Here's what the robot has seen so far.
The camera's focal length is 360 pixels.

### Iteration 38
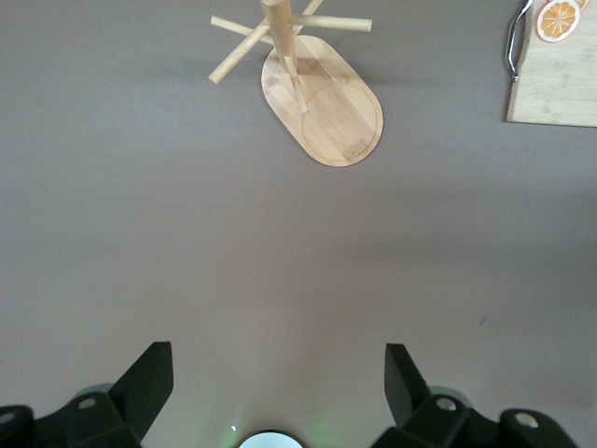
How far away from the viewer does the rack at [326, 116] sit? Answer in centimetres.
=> about 57.3 centimetres

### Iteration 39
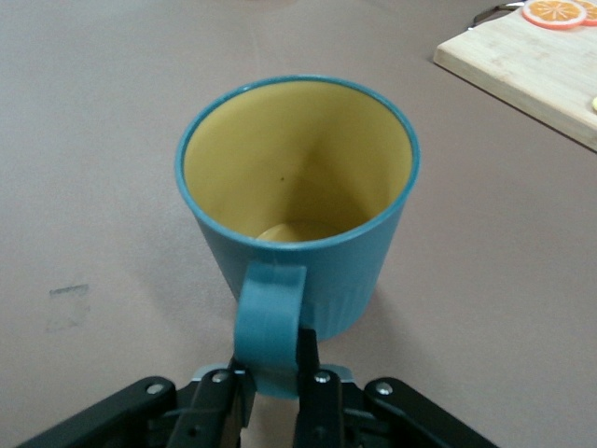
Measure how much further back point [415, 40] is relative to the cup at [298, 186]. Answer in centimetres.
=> about 17.9 centimetres

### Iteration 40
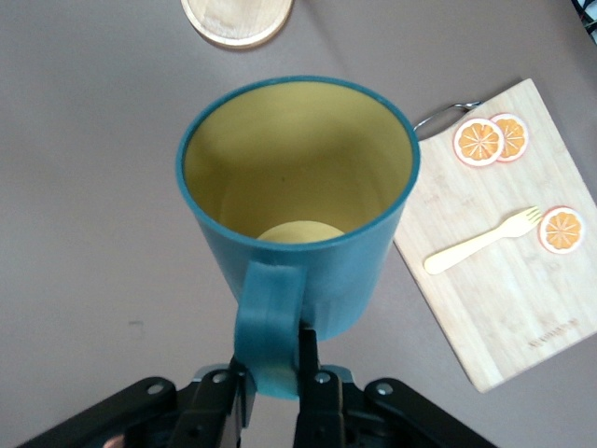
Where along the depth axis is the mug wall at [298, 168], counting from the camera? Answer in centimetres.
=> about 17.9 centimetres
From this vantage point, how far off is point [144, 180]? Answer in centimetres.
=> about 46.2 centimetres
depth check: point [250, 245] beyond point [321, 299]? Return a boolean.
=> false
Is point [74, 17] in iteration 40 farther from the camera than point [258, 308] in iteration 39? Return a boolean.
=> true
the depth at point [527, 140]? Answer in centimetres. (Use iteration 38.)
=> about 58.6 centimetres

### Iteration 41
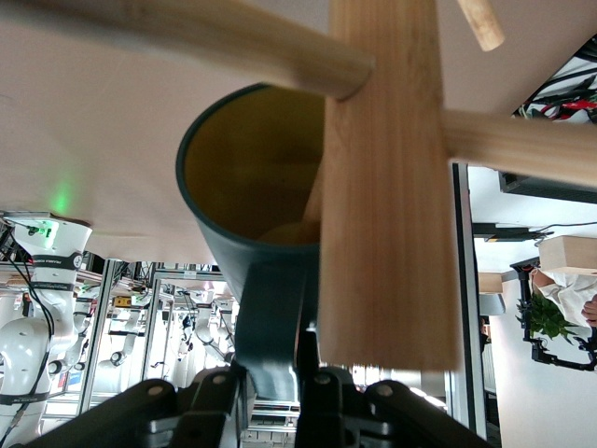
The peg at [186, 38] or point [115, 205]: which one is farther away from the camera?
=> point [115, 205]
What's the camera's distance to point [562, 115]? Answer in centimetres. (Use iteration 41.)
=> about 47.3 centimetres

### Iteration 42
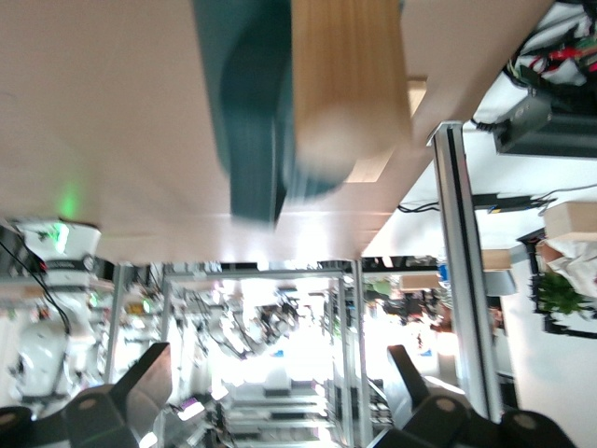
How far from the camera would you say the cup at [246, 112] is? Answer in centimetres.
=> about 19.9 centimetres
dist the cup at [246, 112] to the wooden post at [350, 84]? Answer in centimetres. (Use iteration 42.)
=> about 11.0 centimetres
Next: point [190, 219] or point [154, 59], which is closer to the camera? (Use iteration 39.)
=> point [190, 219]
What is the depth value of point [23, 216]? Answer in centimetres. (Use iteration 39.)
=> about 22.7 centimetres
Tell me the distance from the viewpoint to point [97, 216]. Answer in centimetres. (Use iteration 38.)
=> about 62.3 centimetres
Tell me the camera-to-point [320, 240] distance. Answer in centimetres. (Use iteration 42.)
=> about 140.3 centimetres
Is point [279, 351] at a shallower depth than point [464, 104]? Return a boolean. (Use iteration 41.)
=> true
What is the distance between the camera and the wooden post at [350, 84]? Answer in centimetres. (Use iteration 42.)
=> about 10.1 centimetres
